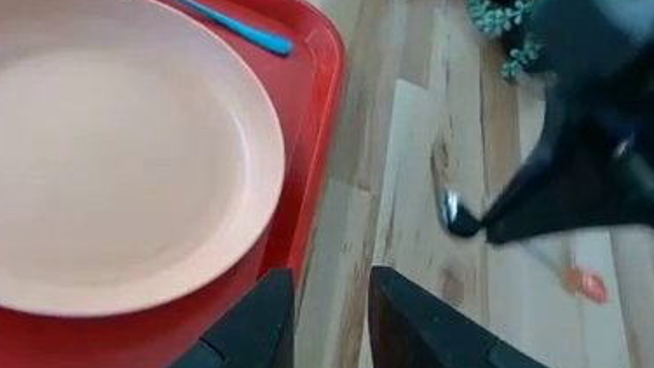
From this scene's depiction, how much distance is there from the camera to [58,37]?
39.9cm

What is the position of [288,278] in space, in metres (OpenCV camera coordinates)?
(-0.007, 0.016, 0.099)

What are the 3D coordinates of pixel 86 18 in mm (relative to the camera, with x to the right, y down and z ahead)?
(-178, -123, 407)

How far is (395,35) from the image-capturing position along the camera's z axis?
0.58 metres

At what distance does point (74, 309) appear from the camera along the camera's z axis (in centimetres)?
28.3

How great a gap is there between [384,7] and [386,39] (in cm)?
5.1

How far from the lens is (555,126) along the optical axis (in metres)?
0.27

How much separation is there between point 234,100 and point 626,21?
0.904 feet

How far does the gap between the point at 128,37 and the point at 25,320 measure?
22.1cm

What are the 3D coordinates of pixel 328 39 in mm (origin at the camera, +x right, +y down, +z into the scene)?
(1, -127, 500)

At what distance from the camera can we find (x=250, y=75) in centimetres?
41.4

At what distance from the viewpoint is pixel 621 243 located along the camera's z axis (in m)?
0.53

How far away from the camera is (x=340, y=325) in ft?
1.23

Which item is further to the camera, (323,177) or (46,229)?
(323,177)

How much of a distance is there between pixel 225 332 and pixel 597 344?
0.45 metres

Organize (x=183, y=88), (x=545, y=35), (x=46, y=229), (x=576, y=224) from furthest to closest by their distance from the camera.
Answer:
(x=183, y=88) > (x=46, y=229) > (x=576, y=224) > (x=545, y=35)

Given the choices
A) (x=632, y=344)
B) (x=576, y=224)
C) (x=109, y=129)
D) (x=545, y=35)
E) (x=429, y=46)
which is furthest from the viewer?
(x=429, y=46)

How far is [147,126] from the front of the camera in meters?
0.39

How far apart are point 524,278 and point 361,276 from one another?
14.6 centimetres

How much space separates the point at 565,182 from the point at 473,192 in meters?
0.23

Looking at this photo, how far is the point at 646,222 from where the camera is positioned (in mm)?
230

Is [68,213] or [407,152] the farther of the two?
[407,152]

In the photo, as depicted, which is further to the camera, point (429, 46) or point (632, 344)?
point (429, 46)
